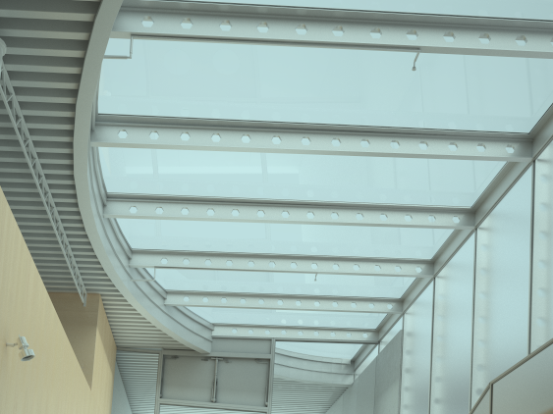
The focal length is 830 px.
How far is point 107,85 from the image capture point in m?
8.38

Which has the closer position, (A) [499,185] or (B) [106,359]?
(A) [499,185]

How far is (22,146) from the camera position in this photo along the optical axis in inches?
311

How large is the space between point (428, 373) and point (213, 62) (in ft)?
18.9

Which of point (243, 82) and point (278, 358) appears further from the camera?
point (278, 358)

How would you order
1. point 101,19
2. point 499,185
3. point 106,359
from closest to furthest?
point 101,19, point 499,185, point 106,359

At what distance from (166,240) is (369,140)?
365cm

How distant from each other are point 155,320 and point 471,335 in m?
5.14

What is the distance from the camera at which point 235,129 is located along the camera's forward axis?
9.02m

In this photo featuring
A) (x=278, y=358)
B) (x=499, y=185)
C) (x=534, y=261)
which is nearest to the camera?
(x=534, y=261)

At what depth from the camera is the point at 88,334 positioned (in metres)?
11.9

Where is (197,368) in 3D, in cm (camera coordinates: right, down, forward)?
(-140, 275, 1492)

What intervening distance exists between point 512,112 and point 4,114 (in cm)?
474

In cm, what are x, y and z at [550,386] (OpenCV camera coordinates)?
(131, 82, 397)

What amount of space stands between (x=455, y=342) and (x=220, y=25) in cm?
522

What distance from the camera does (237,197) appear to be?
1053 cm

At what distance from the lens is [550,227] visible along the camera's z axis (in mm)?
8491

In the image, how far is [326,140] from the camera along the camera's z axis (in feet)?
29.9

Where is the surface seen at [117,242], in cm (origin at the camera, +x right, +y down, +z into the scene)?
(-207, 45, 1133)

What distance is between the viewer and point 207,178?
1007 centimetres

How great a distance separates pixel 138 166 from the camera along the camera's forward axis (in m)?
9.79

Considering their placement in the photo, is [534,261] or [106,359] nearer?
[534,261]

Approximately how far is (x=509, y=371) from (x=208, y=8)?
4115 millimetres
